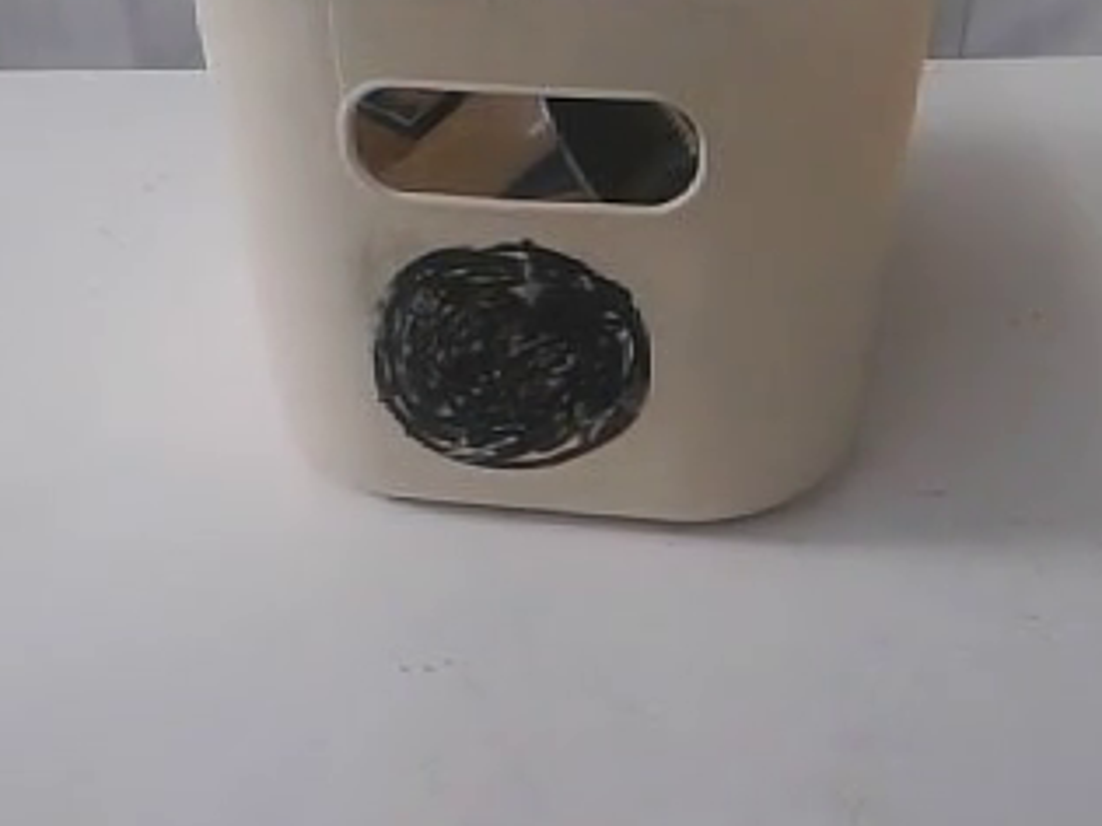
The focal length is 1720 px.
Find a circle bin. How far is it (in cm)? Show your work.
Position in the image: (495, 351)
Endpoints: (232, 134), (907, 134)
Apparent size = 907 - 232 = 675 px
True size ~ 15.3 cm
Distance from the camera = focal length * true size / apparent size = 1720 * 15.3 / 675 = 39.0 cm
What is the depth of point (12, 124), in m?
0.67
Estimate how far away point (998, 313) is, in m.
0.53
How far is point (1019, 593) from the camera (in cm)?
41.6
